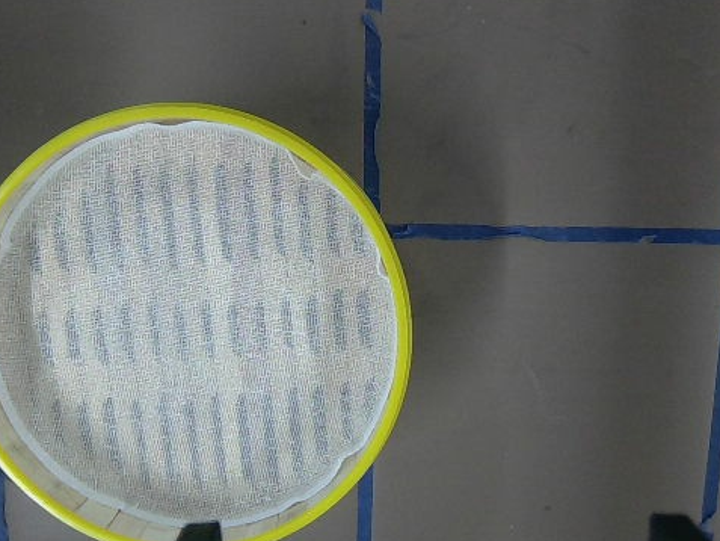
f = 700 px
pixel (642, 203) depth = 441 mm
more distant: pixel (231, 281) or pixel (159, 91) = Pixel (159, 91)
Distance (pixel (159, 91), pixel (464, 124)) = 190 mm
